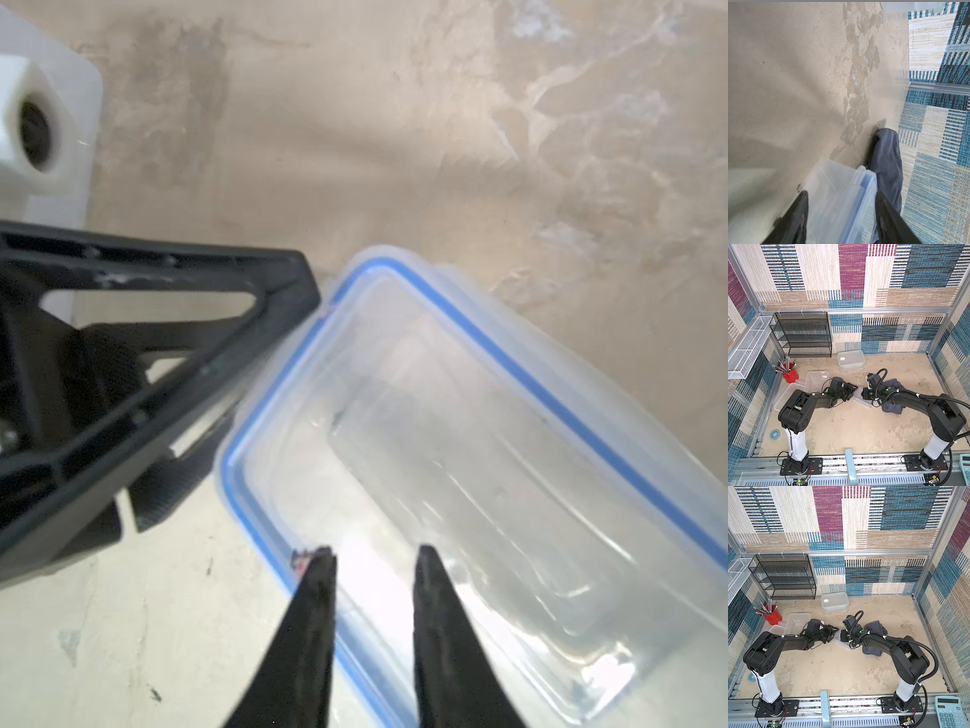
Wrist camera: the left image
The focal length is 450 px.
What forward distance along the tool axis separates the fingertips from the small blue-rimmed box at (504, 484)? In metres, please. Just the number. 0.050
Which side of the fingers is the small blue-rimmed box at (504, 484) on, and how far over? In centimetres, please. right 4.2
